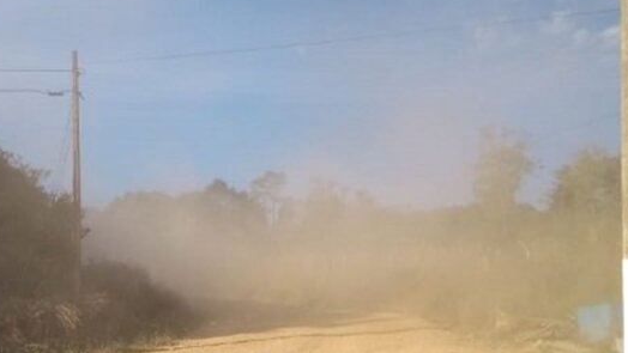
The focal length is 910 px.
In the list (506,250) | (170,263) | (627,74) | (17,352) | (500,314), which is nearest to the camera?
(627,74)

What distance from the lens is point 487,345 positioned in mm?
18448

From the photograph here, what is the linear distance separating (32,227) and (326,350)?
8020 millimetres

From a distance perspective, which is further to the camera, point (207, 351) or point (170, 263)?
point (170, 263)

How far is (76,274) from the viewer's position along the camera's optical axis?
19.9 meters

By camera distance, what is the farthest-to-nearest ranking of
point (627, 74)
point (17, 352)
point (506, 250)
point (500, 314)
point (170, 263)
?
1. point (170, 263)
2. point (506, 250)
3. point (500, 314)
4. point (17, 352)
5. point (627, 74)

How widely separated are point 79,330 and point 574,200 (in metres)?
19.7

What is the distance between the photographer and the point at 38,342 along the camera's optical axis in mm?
16428

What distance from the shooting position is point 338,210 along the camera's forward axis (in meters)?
39.5

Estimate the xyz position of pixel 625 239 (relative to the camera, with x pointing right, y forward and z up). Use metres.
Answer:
(1.60, 4.97, -0.34)

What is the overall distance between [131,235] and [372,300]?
33.2 ft

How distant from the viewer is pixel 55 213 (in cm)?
2213

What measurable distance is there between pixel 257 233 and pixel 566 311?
22200 mm

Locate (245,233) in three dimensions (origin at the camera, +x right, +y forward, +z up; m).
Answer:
(-3.10, 40.77, -2.59)

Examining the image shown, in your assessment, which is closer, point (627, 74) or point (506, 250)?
point (627, 74)

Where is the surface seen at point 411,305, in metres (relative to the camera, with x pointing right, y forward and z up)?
(2.71, 25.83, -3.64)

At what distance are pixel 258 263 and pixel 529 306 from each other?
1718 cm

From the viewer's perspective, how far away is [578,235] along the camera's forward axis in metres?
22.7

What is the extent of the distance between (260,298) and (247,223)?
10319 millimetres

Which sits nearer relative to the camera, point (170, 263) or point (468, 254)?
point (468, 254)

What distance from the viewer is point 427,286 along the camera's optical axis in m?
26.1

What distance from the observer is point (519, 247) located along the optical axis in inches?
954

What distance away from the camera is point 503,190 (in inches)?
1384
